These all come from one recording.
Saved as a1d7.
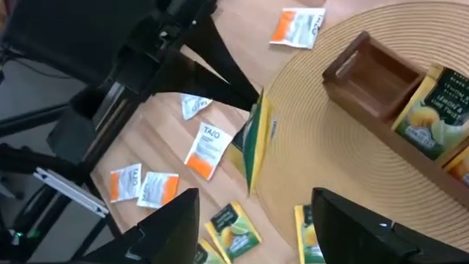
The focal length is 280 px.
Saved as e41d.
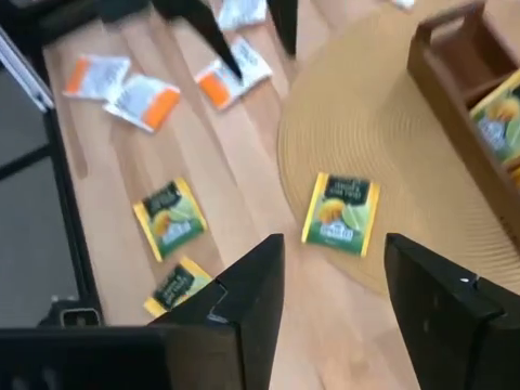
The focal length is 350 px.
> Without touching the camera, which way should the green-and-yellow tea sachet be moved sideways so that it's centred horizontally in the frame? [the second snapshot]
left
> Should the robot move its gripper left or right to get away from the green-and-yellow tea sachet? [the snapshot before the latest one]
left
